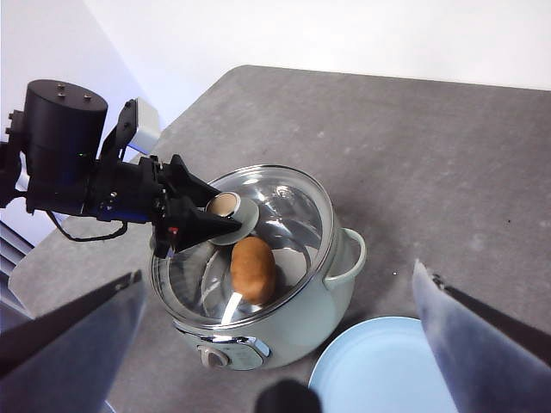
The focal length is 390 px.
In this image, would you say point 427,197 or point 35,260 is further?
point 35,260

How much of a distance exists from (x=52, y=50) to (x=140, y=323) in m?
1.039

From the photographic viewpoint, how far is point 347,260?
448mm

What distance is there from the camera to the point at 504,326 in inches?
3.69

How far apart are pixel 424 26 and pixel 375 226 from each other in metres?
0.387

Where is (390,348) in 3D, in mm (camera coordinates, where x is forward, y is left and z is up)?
(463, -128, -171)

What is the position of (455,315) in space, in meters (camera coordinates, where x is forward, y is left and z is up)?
(0.107, -0.047, -0.030)

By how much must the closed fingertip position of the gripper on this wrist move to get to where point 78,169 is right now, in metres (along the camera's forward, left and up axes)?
(0.204, 0.176, 0.056)

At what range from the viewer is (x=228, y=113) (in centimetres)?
95.2

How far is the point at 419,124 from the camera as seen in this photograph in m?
0.707

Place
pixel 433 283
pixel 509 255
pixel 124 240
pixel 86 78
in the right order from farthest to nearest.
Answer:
pixel 86 78 → pixel 124 240 → pixel 509 255 → pixel 433 283

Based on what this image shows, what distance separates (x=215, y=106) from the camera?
99.6 centimetres

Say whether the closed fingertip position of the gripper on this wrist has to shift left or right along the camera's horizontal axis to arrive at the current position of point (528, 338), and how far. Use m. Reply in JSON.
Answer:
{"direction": "right", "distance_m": 0.056}

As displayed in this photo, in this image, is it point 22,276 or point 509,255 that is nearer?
point 509,255

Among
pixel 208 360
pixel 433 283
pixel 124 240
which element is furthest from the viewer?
pixel 124 240

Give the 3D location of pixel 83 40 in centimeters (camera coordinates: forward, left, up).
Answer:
(127.2, 65.0, 53.7)

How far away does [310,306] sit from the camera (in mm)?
425

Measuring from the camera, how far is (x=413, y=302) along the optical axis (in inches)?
19.68

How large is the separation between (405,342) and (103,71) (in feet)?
4.374

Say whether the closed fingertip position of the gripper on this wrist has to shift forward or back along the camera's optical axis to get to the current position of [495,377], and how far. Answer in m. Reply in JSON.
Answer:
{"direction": "back", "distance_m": 0.042}

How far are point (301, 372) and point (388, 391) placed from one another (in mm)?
107

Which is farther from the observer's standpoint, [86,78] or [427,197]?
[86,78]

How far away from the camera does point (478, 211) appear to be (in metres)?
0.556

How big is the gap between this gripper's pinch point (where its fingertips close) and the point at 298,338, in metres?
0.331

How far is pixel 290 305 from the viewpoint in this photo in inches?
16.09

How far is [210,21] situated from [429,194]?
0.770 metres

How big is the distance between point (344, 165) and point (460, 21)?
0.304 meters
